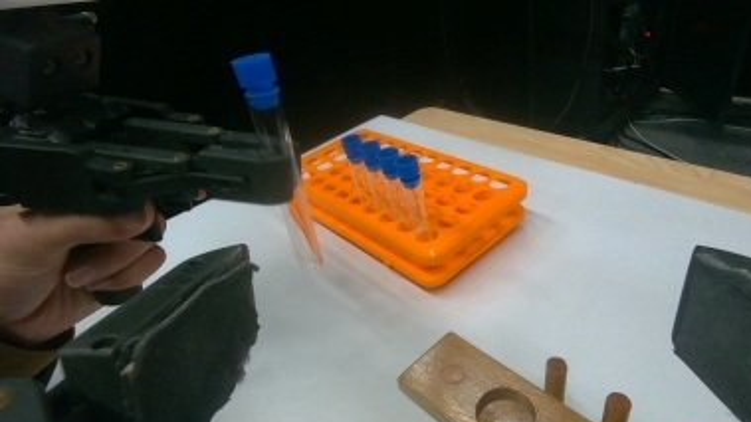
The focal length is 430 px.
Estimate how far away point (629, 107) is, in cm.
180.9
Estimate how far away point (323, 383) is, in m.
0.294
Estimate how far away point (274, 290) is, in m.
0.381
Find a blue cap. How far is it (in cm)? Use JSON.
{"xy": [252, 66], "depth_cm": 17.7}
